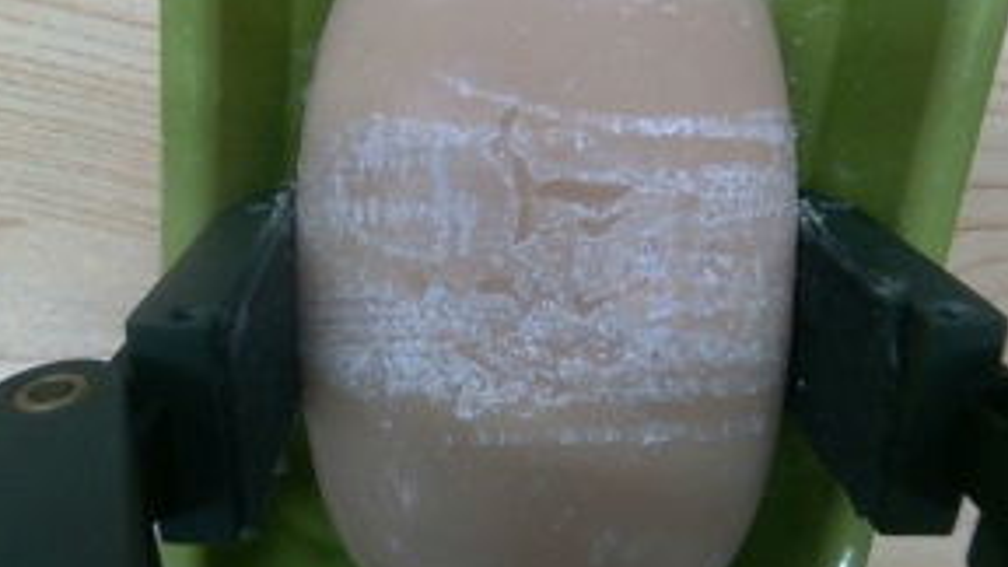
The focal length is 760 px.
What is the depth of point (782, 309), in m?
0.081
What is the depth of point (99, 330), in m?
0.131
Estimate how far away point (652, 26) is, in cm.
7.1
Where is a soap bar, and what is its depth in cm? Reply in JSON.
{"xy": [547, 145], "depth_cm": 7.0}
